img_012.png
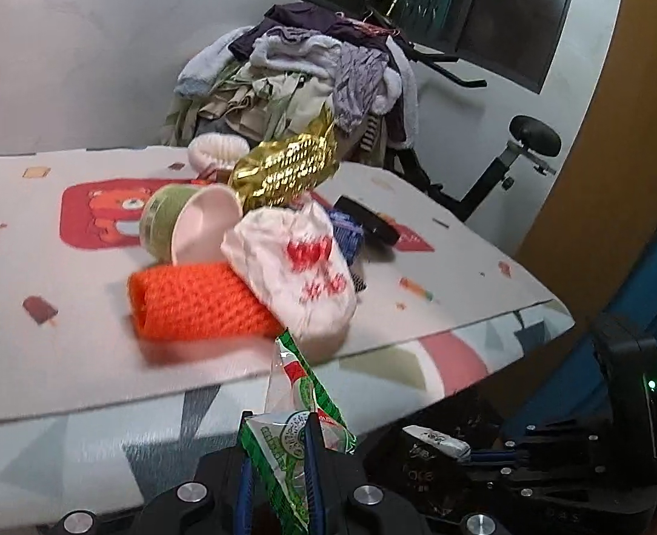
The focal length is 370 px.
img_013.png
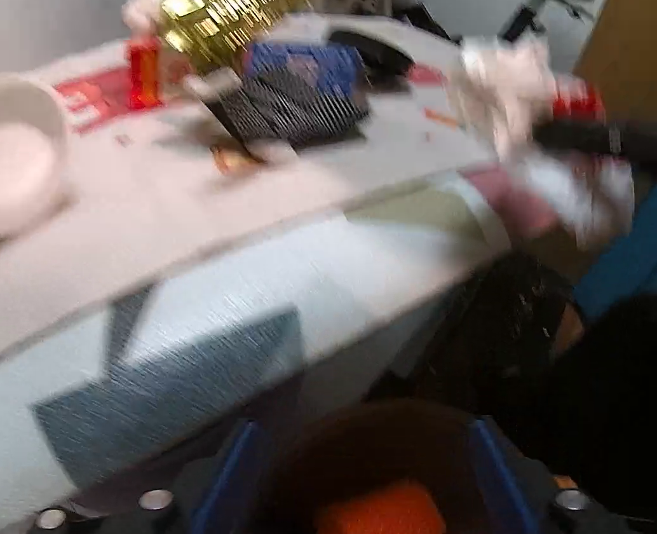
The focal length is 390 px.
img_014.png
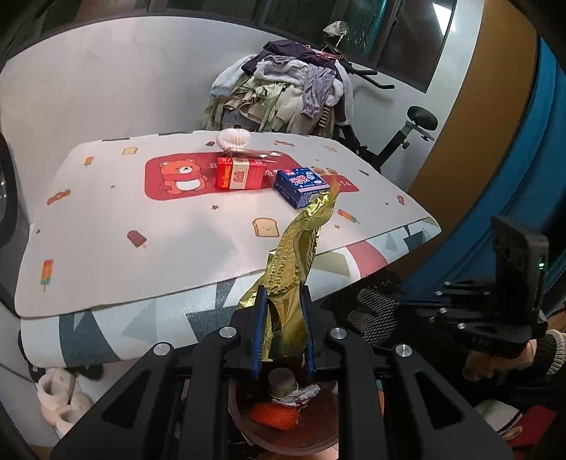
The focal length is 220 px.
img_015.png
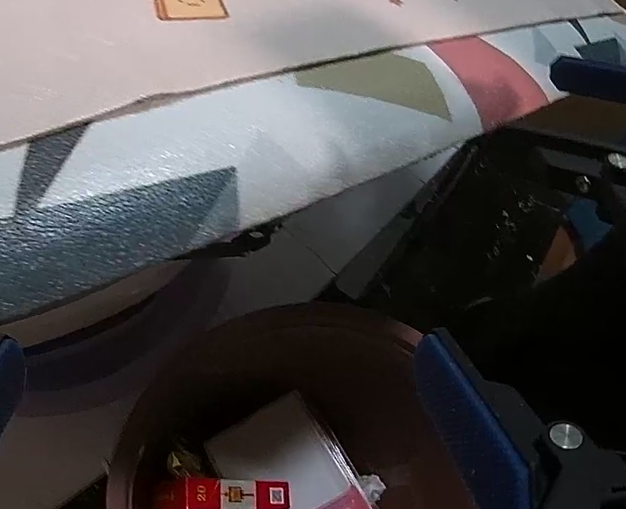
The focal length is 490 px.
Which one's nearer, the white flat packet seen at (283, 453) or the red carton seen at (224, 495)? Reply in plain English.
Of the white flat packet seen at (283, 453) and the red carton seen at (224, 495), the one in front from the camera's view is the red carton.
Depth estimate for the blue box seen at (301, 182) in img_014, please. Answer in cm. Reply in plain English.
Along the camera's viewing axis, the blue box seen at (301, 182) in img_014 is 40.7 centimeters out.
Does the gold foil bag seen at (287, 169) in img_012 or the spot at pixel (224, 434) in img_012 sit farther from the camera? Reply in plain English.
From the camera's viewpoint, the farther of the gold foil bag seen at (287, 169) in img_012 and the spot at pixel (224, 434) in img_012 is the gold foil bag seen at (287, 169) in img_012.
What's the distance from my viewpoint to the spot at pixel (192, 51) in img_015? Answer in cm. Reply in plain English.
The distance between the camera and the spot at pixel (192, 51) in img_015 comes out to 21.2 centimeters.
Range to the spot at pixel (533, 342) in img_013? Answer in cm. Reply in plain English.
In camera coordinates, the spot at pixel (533, 342) in img_013 has a depth of 81.2 centimeters.
